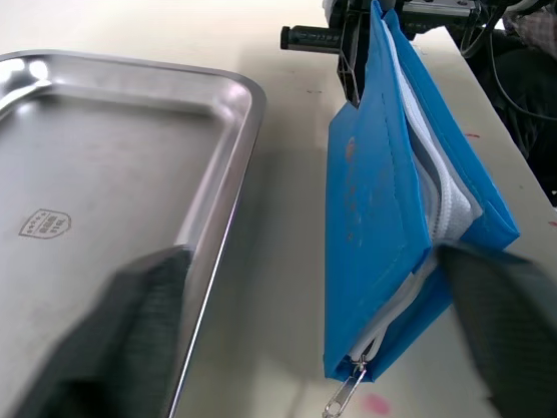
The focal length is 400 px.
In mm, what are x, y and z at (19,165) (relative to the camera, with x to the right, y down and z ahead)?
(-159, -27, 241)

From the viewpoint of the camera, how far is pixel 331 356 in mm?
139

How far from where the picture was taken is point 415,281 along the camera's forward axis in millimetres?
101

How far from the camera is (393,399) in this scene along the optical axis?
16.2 centimetres

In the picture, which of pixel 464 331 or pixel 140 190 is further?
pixel 140 190

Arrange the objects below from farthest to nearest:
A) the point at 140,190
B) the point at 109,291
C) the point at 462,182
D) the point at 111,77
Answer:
the point at 111,77 > the point at 140,190 > the point at 462,182 > the point at 109,291

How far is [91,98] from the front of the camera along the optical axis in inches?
11.79

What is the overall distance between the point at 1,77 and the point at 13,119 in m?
0.03

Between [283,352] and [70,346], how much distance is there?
4.78 inches

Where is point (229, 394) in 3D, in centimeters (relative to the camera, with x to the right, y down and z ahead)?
(-1.9, 7.4, 15.6)

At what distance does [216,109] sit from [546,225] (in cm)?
23.3

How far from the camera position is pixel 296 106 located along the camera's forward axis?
316 mm

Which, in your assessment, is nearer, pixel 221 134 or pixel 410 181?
pixel 410 181

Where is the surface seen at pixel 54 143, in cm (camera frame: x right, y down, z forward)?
(-14.7, -4.3, 25.8)

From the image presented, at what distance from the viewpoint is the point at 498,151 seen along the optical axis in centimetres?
30.1

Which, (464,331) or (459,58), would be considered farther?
(459,58)

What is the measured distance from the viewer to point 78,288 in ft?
0.60

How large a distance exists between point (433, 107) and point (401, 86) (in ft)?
0.05

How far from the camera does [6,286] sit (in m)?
0.18

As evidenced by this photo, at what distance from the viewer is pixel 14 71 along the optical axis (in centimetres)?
28.5

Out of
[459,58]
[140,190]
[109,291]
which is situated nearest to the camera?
[109,291]

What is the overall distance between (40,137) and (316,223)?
192 mm

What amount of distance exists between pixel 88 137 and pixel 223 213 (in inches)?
5.34
